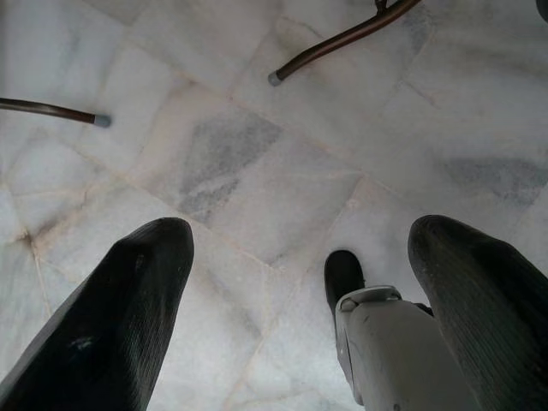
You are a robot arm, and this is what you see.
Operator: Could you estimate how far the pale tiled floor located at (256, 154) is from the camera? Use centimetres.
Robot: Its depth is about 69.7 centimetres.
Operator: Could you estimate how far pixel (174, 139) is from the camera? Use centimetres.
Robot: Its depth is about 72.4 centimetres.
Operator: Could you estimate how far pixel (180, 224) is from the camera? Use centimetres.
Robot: Its depth is about 9.7 centimetres.
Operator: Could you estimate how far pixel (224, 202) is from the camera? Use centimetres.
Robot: Its depth is about 69.6 centimetres.
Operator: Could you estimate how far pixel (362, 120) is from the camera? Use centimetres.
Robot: Its depth is about 67.2 centimetres.
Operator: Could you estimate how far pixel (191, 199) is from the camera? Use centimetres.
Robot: Its depth is about 70.7 centimetres.
